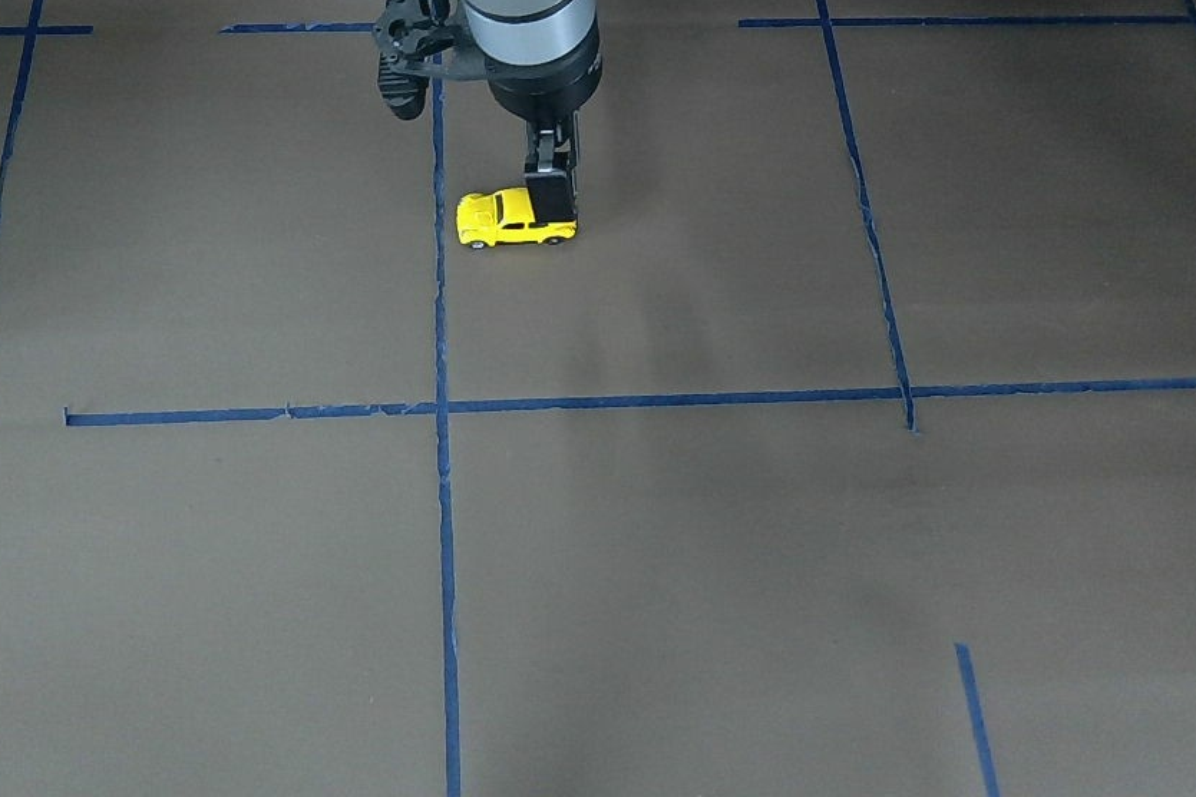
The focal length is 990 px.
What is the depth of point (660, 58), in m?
0.992
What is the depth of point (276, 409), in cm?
82.7
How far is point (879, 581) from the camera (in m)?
0.789
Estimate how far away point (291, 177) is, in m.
0.918
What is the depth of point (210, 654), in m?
0.749
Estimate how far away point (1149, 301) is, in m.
0.906
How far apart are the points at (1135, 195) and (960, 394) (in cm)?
29.3
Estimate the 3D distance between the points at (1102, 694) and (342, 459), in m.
0.620
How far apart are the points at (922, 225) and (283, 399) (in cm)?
60.4
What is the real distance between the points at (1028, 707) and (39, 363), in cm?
83.9
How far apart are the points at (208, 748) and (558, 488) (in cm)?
32.4
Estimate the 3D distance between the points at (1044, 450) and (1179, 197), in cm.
31.6
